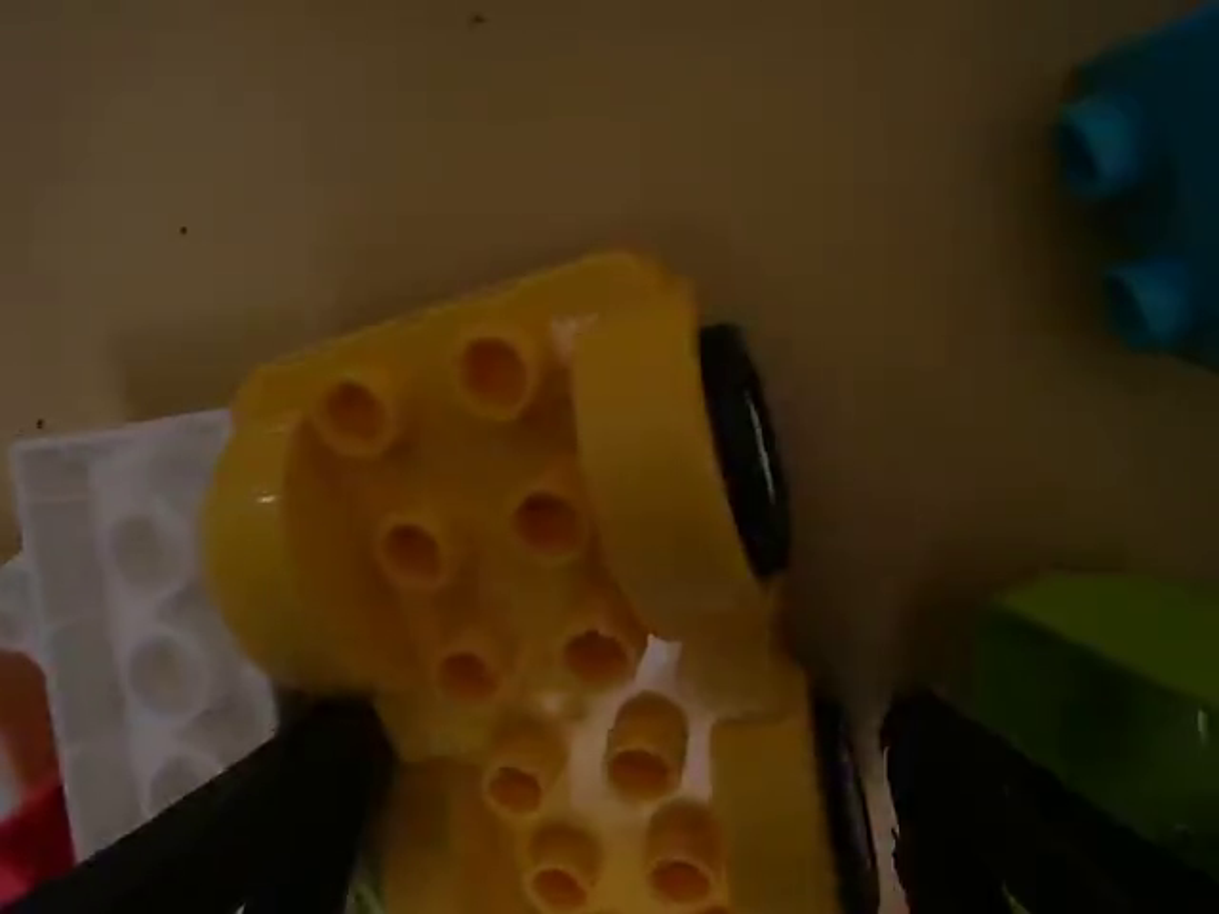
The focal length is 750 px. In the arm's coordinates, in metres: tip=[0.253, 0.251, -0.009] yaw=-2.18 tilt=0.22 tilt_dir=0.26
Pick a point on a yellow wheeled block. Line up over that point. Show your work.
Yellow wheeled block: pixel (471, 528)
Going straight down, the gripper lands at: (629, 734)
Gap right in the image ~ -0.016 m
Gap up in the image ~ 0.032 m
Image right, in the arm's axes = (cos(yaw), sin(yaw)) = (cos(-2.18), sin(-2.18)) = (-0.572, -0.820)
Image up, in the arm's axes = (-sin(yaw), cos(yaw)) = (0.820, -0.572)
Move = gap right * image right + gap up * image up = -0.016 * (-0.572, -0.820) + 0.032 * (0.820, -0.572) = (0.035, -0.005) m
Goal = tip + move = (0.253, 0.251) + (0.035, -0.005) = (0.288, 0.246) m
Length of the move = sqrt(0.035**2 + (-0.005)**2) = 0.035 m
Lined up before moving (within 0.02 m)? 0.035 >= 0.02, so no
